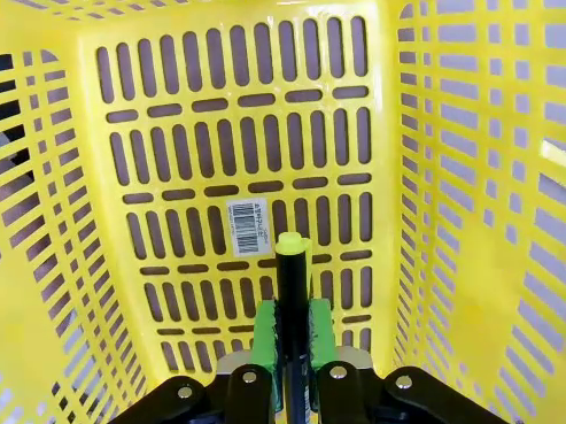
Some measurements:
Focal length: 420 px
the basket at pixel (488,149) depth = 14.7 cm
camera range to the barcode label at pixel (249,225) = 26.3 cm
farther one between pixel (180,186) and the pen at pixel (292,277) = pixel (180,186)
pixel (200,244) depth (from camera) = 26.9 cm
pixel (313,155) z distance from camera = 24.8 cm
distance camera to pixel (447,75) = 16.8 cm
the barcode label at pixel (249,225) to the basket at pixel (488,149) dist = 15.7 cm
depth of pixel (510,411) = 14.2 cm
